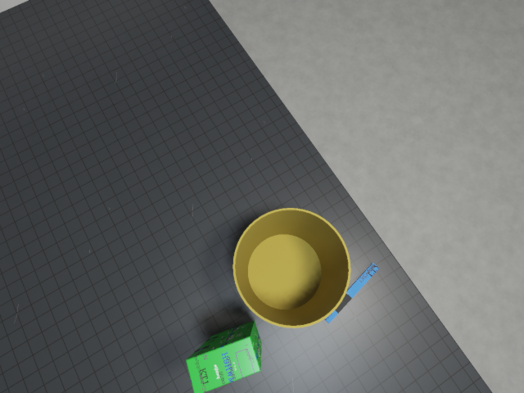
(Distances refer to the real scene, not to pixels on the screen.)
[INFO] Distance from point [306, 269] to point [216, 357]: 22.3 cm
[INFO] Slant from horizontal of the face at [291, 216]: 87 deg
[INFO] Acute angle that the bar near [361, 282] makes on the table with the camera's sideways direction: 44 deg
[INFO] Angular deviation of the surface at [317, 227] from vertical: 3 deg
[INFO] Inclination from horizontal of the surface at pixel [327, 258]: 85 deg
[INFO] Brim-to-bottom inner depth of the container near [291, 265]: 13.2 cm
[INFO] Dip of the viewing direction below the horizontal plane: 74 deg
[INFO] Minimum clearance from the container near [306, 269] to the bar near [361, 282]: 2.8 cm
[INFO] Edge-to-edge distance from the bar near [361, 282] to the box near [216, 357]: 10.0 cm
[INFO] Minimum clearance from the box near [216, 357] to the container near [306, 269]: 1.8 cm
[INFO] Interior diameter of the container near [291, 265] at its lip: 13.4 cm
